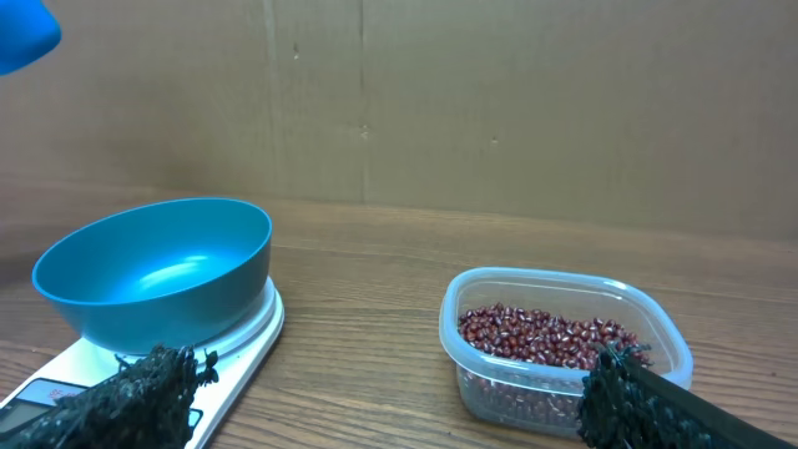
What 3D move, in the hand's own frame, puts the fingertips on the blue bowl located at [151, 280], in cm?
Left by 23.0 centimeters / down by 13.4 centimeters / forward by 24.6 centimeters

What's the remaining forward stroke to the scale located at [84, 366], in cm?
16.0 centimeters

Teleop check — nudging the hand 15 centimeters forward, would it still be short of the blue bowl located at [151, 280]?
Yes

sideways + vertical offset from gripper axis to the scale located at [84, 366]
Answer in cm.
Left by 24.0 centimeters / down by 15.6 centimeters

